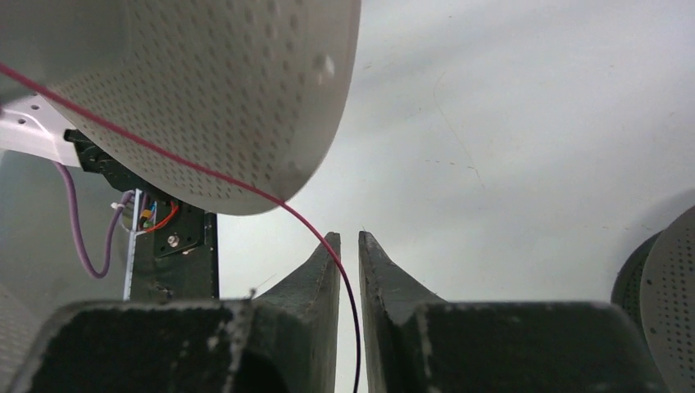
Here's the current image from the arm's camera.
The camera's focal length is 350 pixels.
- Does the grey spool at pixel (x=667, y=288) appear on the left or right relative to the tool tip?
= right
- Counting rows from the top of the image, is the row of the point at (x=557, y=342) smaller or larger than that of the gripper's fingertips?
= larger
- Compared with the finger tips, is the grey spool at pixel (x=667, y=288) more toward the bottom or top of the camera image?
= bottom
